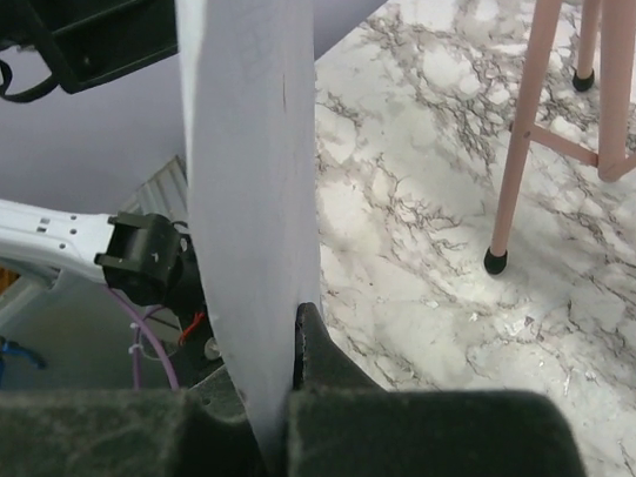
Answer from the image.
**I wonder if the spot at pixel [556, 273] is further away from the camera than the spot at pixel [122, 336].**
no

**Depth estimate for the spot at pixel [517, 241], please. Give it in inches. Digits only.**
17.0

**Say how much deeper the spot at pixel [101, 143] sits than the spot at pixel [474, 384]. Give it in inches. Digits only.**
12.9

